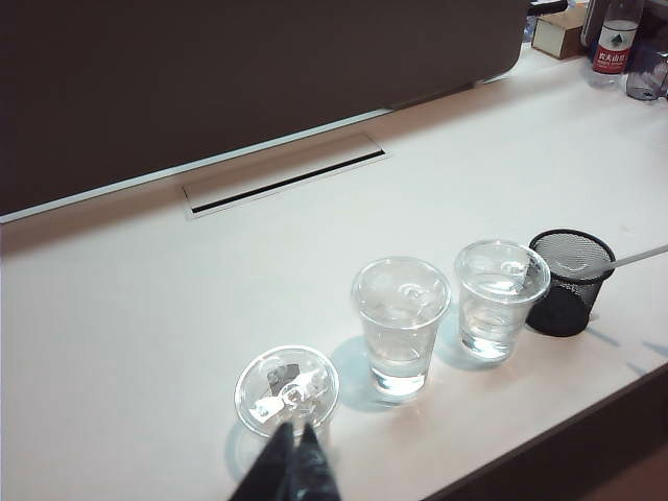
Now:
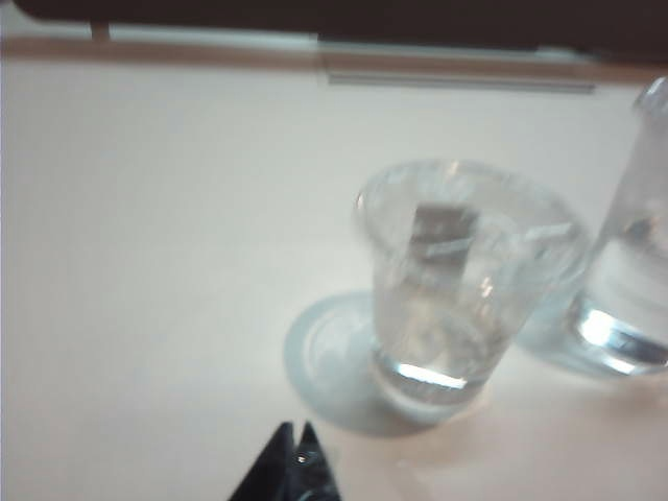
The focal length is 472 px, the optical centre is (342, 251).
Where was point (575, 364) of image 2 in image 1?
[377, 404]
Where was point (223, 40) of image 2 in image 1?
[94, 195]
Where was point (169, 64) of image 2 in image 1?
[61, 240]
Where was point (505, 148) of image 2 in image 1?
[328, 241]
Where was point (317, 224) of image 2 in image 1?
[221, 361]
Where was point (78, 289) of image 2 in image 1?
[95, 471]
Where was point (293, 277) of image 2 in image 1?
[217, 409]
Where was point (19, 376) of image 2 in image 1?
out of view
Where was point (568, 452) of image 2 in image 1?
[375, 458]
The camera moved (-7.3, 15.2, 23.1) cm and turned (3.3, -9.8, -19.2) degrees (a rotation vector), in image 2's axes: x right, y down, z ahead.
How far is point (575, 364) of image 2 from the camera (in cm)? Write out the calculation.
In image 1: (377, 404)
Lens distortion: small
Corrected for the turn = (377, 404) rotated by (-3.3, 9.8, 19.2) degrees = (400, 454)
Disparity in x = 400 - 575 = -175 px
Pixels from centre = 400 - 342 = 58 px
Depth = (focal length × move right - pixels from centre × move ahead) / disparity = (472 × (-7.3) - 58 × 23.1) / (-175) = (-3445.6 - 1339.8) / (-175) = -4785.4 / (-175) = 27.3 cm
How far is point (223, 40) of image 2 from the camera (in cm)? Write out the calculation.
In image 1: (94, 195)
Lens distortion: small
Corrected for the turn = (94, 195) rotated by (-3.3, 9.8, 19.2) degrees = (214, 165)
Disparity in y = 165 - 40 = 125 px
Pixels from centre = 165 - 251 = -86 px
Depth = (focal length × move down - pixels from centre × move ahead) / disparity = (472 × 15.2 - (-86) × 23.1) / 125 = (7174.4 - (-1986.6)) / 125 = 9161 / 125 = 73.3 cm
